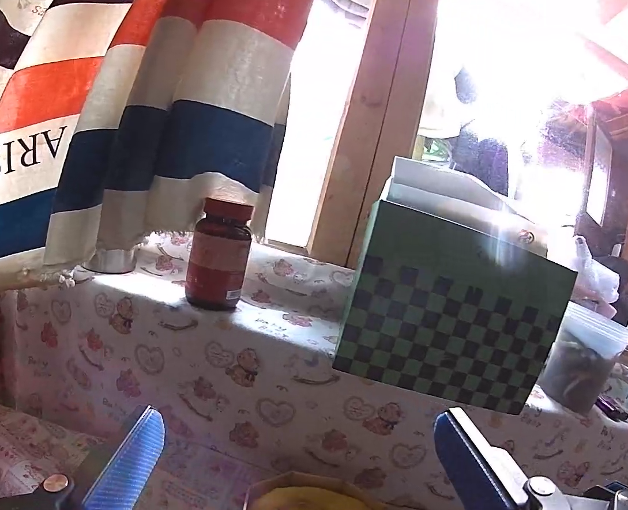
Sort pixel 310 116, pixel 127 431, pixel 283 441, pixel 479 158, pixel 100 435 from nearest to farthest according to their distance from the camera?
pixel 127 431 → pixel 283 441 → pixel 100 435 → pixel 310 116 → pixel 479 158

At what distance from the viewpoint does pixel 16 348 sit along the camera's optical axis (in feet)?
1.01

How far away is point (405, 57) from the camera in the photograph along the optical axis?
42.4 centimetres

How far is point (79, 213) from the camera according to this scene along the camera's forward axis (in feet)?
0.77

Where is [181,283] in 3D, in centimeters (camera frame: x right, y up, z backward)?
(-14.7, -2.9, -37.6)

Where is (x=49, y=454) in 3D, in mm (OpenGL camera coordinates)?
(-257, -182, -229)

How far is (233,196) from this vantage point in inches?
12.94

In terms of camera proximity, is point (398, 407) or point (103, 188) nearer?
point (103, 188)

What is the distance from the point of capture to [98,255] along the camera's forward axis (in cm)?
34.6

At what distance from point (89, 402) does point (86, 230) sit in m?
0.22

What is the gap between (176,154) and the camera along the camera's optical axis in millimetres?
262

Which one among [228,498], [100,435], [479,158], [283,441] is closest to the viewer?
[228,498]

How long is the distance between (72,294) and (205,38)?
0.29 m

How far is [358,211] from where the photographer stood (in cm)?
43.9

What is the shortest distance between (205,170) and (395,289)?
0.597 ft

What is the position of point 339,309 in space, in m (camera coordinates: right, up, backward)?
(0.029, -0.060, -0.390)

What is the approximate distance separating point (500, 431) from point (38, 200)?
1.755 feet

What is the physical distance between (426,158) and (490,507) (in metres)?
0.76

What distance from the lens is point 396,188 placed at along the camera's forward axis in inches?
10.92

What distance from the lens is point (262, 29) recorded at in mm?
256

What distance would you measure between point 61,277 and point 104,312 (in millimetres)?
63

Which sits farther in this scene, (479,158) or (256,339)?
(479,158)

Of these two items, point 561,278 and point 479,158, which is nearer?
point 561,278
